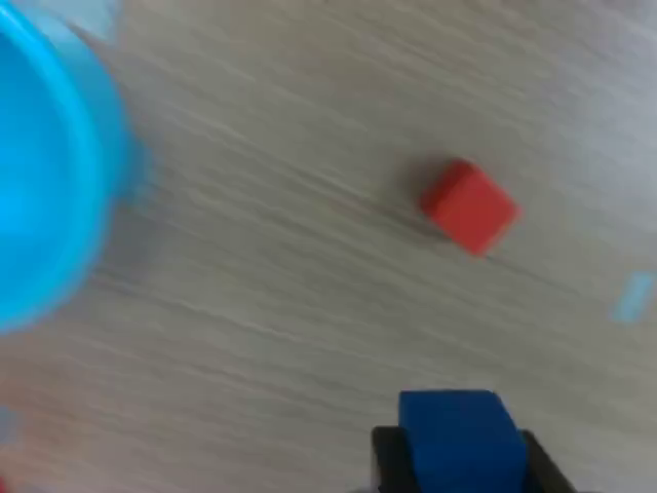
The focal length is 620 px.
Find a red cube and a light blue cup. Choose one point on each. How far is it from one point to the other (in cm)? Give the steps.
Red cube: at (466, 204), depth ~ 23.2 cm
Light blue cup: at (78, 169), depth ~ 17.2 cm
Difference across the image ~ 11.9 cm
Depth difference = 23.2 - 17.2 = 6.0 cm
Total distance = sqrt(difference across the image**2 + depth difference**2) = sqrt(11.9**2 + 6.0**2) = 13.3 cm
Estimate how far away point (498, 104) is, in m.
0.247
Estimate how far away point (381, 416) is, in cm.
28.9
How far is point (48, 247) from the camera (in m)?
0.198
